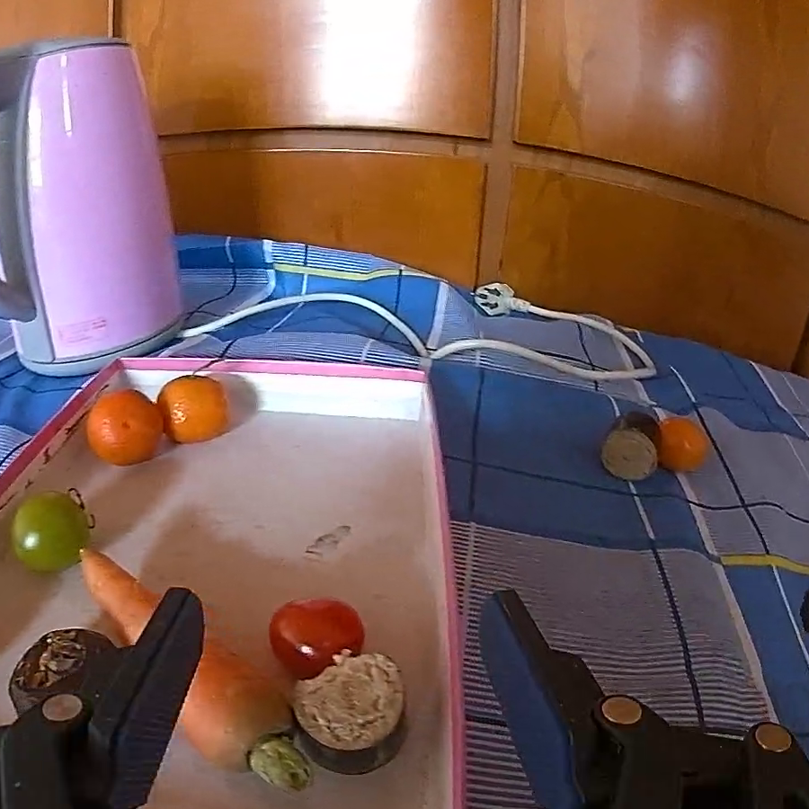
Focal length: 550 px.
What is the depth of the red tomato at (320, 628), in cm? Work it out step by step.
Actual size ~ 2.9 cm
Edges: (275, 654), (354, 610)
Size in the image = sqrt((354 - 275)**2 + (654 - 610)**2) = 90 px
Distance from the camera = focal length * actual size / size in the image = 550 * 2.9 / 90 = 17.7 cm
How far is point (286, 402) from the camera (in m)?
0.318
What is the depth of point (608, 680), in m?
0.176
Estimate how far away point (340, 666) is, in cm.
14.9
